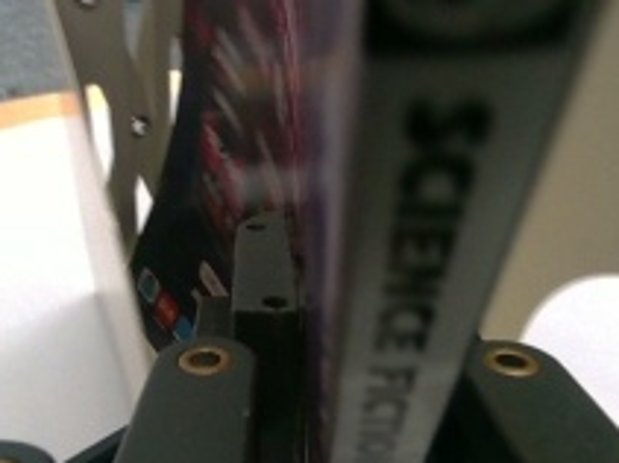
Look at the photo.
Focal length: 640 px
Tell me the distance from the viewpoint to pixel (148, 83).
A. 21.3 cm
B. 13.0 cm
A.
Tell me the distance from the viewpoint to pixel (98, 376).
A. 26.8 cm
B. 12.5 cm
A.
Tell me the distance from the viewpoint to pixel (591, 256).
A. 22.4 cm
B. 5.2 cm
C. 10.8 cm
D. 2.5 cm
A.
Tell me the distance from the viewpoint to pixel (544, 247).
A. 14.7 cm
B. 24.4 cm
B.
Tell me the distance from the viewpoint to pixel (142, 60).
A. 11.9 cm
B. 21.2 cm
B.
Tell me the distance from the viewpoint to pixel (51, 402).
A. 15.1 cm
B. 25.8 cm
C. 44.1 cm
B.
